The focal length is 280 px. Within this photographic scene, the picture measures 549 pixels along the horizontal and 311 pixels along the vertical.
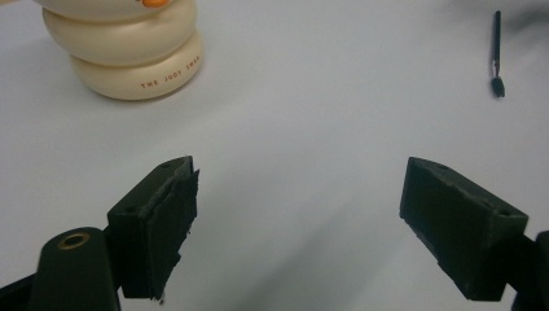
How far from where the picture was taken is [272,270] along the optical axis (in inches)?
6.26

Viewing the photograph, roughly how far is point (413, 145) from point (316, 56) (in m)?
0.126

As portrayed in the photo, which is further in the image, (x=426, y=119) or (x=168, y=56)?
(x=426, y=119)

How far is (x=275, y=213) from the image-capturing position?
0.179m

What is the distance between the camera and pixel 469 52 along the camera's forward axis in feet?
0.975

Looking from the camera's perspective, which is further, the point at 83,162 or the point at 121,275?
the point at 83,162

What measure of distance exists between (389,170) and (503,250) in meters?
0.144

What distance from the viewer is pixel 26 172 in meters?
0.185

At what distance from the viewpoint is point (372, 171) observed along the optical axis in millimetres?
202

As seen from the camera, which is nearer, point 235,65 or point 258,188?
point 258,188

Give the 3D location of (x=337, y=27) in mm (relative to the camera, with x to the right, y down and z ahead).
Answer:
(69, -141, 310)

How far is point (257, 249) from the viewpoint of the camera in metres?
0.165

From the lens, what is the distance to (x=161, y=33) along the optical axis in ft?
0.606

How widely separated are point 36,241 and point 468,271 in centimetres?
20.8

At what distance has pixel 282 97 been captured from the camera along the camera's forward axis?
24.0cm

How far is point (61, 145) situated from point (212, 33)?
0.173 m

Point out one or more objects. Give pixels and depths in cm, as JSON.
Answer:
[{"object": "brush", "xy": [495, 52], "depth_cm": 29.6}]

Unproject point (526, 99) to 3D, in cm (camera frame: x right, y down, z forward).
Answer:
(23.4, -5.3, 25.9)
